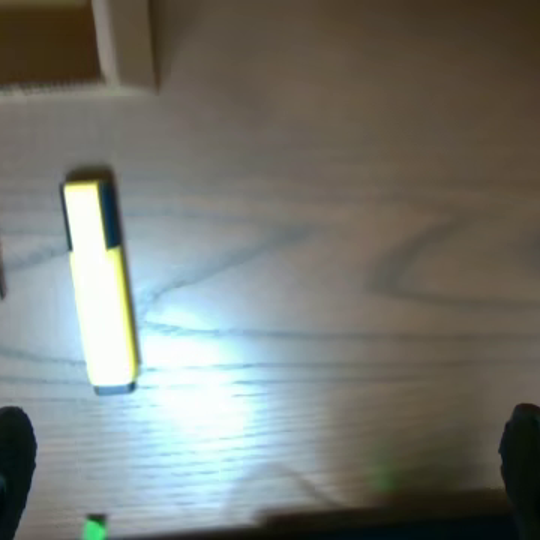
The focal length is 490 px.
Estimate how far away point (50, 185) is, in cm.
24.0
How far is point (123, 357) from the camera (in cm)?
25.7
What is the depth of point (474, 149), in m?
0.25
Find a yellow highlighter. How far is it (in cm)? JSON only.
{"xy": [98, 264], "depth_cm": 23.9}
